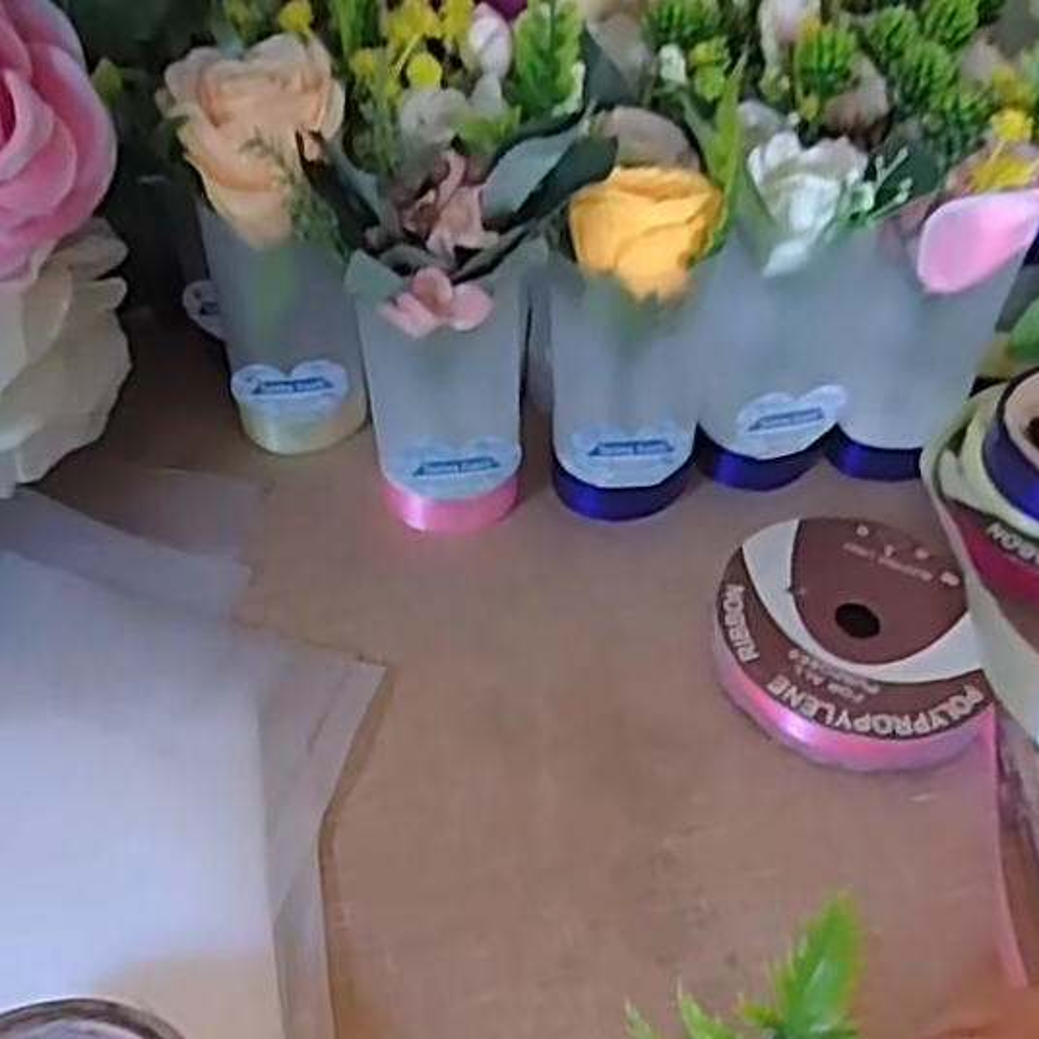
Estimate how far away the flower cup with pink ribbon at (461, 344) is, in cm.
40.2
